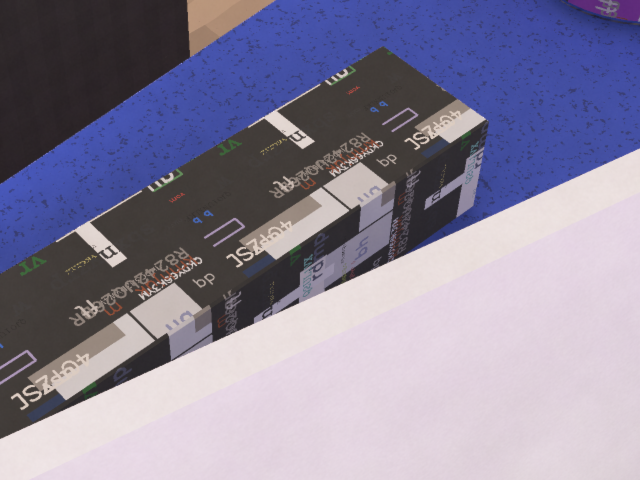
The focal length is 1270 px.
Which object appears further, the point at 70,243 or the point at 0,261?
the point at 0,261

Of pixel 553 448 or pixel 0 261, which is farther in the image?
pixel 0 261

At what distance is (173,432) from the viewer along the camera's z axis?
0.154m

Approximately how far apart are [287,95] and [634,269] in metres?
0.256

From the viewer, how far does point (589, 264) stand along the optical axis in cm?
18.5

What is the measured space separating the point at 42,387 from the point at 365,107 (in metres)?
0.131

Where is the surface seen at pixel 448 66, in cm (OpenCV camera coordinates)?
(4.6, -6.2, 45.1)

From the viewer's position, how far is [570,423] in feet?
0.738

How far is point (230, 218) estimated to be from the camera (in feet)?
1.140

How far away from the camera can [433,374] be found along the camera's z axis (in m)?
0.182

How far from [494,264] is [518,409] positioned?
1.83 inches

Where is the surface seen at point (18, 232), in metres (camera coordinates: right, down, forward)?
(-0.094, -0.002, 0.392)

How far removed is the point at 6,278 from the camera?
33.1cm

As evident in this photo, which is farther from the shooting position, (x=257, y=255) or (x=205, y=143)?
(x=205, y=143)

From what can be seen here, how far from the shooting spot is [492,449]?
21.4 centimetres

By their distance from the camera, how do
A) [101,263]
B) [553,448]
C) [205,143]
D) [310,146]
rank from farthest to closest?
[205,143]
[310,146]
[101,263]
[553,448]

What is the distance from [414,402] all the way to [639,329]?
4.9 cm

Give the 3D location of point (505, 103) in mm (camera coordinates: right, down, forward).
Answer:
(64, -47, 439)

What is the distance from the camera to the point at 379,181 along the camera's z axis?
1.177 ft

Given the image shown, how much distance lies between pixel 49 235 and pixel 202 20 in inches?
58.38

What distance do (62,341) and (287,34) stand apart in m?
0.181

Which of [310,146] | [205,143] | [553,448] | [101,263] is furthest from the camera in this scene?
[205,143]

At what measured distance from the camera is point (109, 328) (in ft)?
1.054
